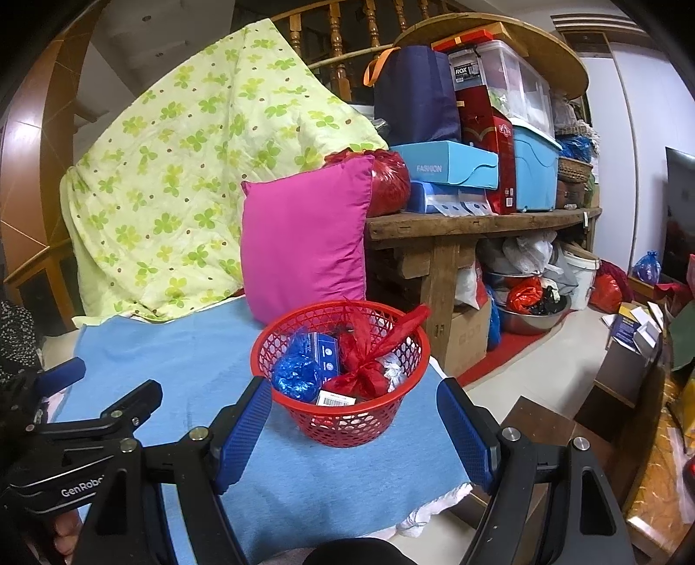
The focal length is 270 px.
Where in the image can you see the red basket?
[304,417]

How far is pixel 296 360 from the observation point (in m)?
0.33

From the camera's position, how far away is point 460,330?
0.89m

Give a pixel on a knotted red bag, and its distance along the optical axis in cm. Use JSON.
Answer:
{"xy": [369, 370], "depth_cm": 34.7}

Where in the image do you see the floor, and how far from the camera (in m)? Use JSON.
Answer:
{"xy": [543, 361], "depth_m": 0.998}

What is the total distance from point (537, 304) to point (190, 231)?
64.35 inches

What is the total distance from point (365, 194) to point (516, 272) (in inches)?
38.68

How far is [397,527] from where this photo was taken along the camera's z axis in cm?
28.3

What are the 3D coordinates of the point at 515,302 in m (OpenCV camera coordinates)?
(0.771, -0.019, 1.092)

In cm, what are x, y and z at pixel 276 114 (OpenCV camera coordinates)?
(-24.6, -63.2, 68.7)

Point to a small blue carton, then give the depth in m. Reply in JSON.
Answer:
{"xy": [326, 352], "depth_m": 0.403}

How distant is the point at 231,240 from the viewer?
3.360ft

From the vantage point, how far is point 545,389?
2.784 ft

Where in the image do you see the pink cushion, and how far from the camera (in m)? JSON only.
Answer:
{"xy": [304, 244], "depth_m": 0.482}

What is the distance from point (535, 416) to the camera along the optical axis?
1.770 feet

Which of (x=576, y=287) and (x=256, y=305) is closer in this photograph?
(x=256, y=305)

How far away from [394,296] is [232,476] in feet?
3.02

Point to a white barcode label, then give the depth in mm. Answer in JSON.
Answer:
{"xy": [335, 399], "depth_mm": 327}

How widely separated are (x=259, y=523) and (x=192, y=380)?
0.36 m

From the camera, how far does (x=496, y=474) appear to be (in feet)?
0.21

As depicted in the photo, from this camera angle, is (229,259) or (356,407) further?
(229,259)

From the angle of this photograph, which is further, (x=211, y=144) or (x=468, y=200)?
(x=211, y=144)

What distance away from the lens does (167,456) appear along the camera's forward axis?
0.221 feet
